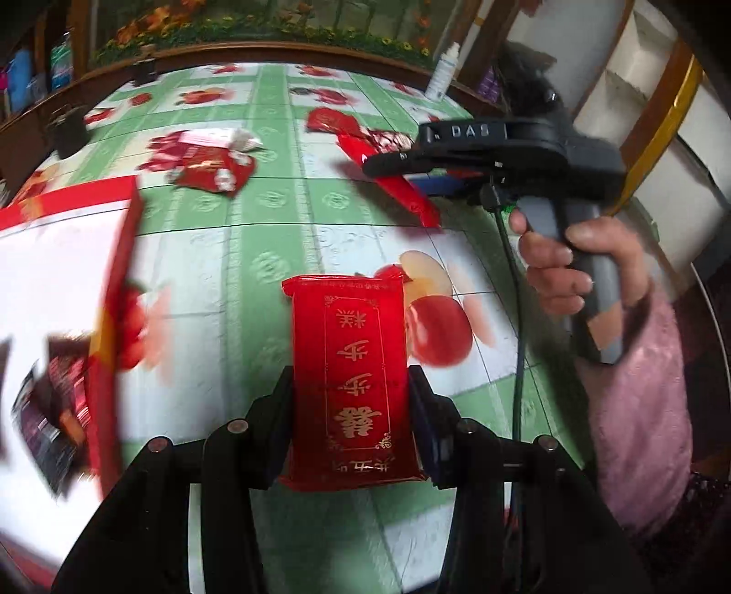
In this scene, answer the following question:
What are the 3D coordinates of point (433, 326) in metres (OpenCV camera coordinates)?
(0.053, 0.017, 0.177)

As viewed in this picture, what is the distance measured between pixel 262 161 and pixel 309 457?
0.242 meters

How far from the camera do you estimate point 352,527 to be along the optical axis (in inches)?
4.01

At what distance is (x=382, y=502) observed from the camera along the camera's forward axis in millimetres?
112

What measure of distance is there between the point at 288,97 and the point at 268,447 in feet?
1.475

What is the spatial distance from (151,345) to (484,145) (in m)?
0.207

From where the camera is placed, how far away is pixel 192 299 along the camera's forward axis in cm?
14.4

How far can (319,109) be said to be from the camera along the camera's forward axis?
0.279 m

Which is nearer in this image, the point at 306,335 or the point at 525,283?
the point at 306,335

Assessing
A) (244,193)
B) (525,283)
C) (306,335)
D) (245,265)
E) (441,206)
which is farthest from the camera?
(441,206)

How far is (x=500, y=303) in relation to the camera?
0.208 meters

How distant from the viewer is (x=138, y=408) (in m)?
0.104

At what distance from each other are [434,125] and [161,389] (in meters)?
0.203

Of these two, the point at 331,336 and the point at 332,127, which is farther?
the point at 332,127

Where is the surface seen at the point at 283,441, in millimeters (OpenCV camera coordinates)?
(-23, 47, 84)

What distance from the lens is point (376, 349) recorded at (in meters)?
0.117

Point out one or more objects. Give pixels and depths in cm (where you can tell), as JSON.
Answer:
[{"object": "white bottle", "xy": [442, 71], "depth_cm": 48.3}, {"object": "red-rimmed white box", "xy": [69, 265]}]

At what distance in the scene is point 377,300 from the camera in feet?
0.428
